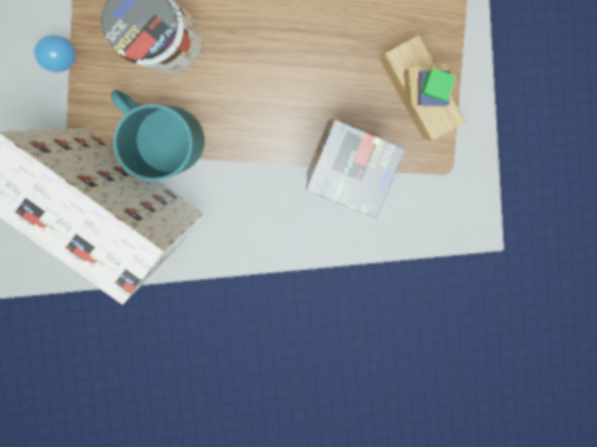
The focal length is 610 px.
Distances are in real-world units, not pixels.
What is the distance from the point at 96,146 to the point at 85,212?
0.186 meters

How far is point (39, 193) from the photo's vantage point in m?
0.563

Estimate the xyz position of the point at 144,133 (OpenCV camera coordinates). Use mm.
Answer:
(-189, -113, 770)

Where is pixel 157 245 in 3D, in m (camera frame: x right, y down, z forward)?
(-0.127, 0.018, 0.575)

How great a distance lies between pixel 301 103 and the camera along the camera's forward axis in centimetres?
76.5

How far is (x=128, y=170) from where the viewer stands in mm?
696

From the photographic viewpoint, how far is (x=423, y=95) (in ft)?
2.068

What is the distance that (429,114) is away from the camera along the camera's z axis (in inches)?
27.56

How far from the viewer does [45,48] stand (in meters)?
0.715

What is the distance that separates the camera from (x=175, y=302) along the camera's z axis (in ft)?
4.924

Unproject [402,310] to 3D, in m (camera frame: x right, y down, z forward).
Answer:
(0.256, 0.208, 1.497)

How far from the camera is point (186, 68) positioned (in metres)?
0.751

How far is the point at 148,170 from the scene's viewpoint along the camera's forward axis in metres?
0.745
